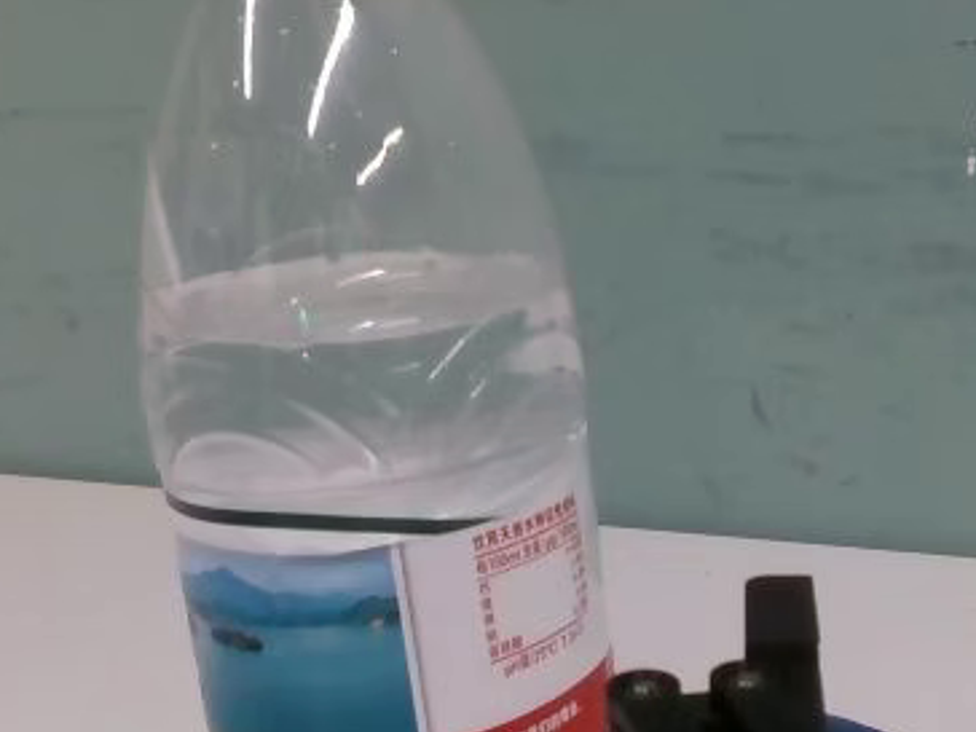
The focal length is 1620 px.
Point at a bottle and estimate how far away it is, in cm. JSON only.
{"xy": [371, 465], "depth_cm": 21.9}
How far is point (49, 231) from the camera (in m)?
0.67
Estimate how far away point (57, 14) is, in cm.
63.6
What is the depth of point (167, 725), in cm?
45.5
